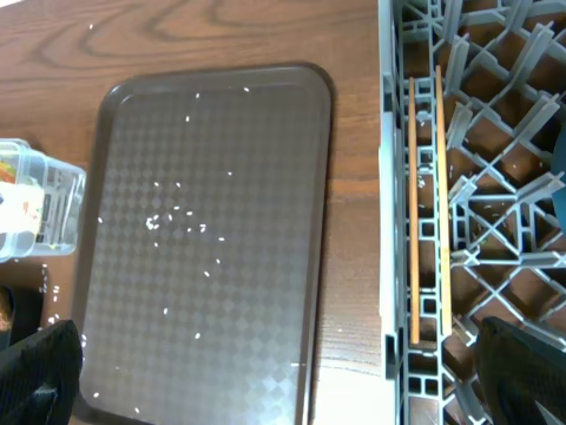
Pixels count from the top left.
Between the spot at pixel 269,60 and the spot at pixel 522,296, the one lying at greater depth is the spot at pixel 269,60.
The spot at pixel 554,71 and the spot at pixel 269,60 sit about 10.9 inches from each other.
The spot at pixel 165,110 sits 18.3 inches from the camera.
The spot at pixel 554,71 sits 13.0 inches from the camera.
